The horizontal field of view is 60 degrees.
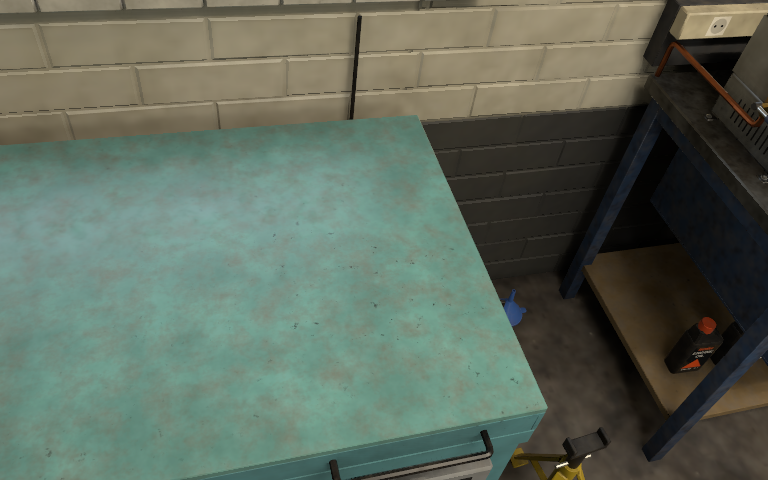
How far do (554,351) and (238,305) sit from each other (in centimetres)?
135.6

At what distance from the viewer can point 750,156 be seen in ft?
4.962

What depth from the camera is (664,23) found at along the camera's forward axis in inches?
64.01

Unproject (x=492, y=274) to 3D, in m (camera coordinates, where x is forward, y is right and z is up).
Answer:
(2.310, 0.379, -0.120)

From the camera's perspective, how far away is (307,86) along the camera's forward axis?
5.052 feet

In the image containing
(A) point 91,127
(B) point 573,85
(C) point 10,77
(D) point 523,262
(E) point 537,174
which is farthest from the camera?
(D) point 523,262

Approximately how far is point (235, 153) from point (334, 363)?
53.0cm

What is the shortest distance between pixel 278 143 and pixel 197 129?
28.2cm

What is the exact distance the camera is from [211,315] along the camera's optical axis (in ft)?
3.544

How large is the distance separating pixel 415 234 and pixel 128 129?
732mm

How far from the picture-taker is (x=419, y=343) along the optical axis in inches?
42.72

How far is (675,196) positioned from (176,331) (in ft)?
4.718

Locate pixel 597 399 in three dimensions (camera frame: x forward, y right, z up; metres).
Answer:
(2.060, 0.665, -0.497)

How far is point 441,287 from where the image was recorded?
3.835 ft

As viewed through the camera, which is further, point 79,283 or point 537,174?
point 537,174

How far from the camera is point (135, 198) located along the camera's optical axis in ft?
4.057

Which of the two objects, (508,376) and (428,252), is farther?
(428,252)

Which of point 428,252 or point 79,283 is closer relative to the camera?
point 79,283

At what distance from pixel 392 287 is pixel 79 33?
0.808 m

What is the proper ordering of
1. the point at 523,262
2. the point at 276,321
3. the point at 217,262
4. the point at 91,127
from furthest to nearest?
the point at 523,262
the point at 91,127
the point at 217,262
the point at 276,321

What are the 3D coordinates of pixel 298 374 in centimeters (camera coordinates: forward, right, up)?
(102.4, -13.2, -20.8)

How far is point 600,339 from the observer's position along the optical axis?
2.216 metres

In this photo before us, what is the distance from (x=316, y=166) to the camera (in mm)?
1347
